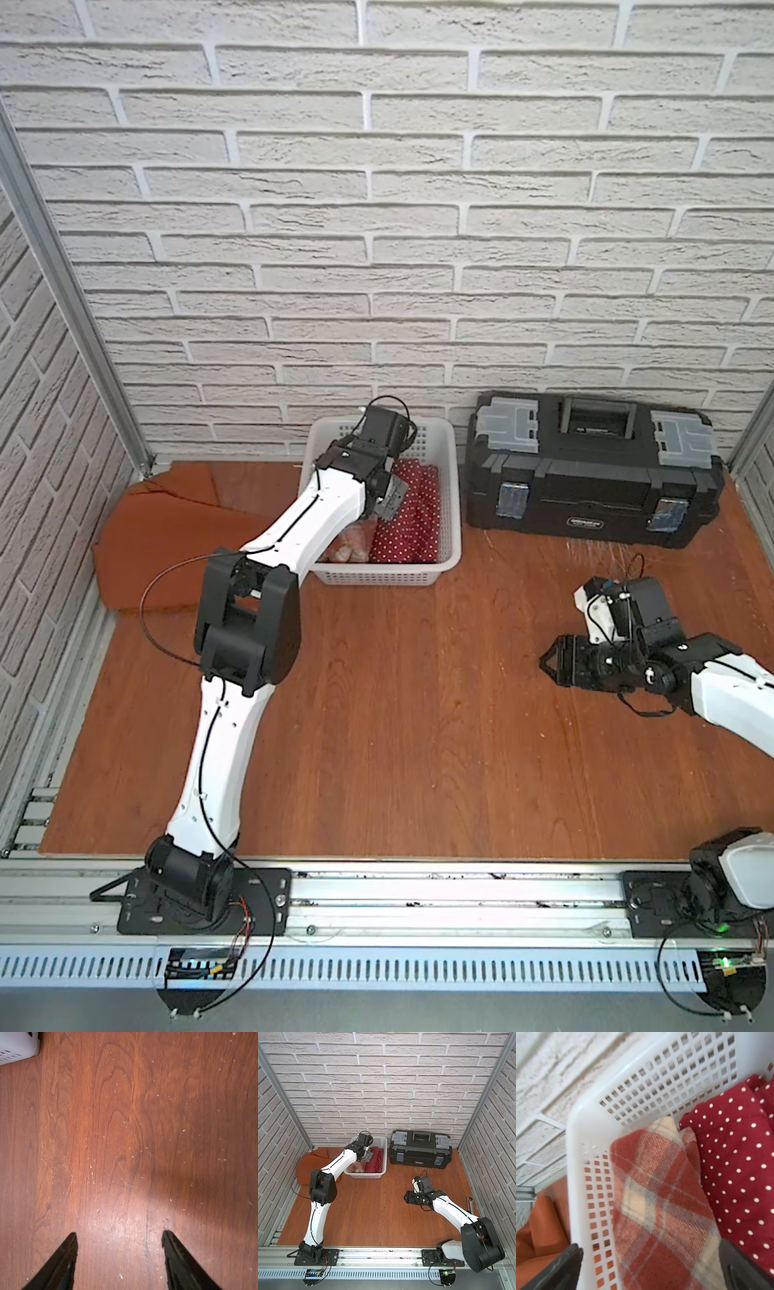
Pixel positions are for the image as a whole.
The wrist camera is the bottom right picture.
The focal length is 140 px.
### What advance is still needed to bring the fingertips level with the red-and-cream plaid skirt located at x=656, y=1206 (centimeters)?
4.8 cm.

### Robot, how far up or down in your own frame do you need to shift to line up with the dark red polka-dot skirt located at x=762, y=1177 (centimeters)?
Up: 2.2 cm.

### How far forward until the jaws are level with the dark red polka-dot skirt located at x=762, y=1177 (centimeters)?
4.5 cm.

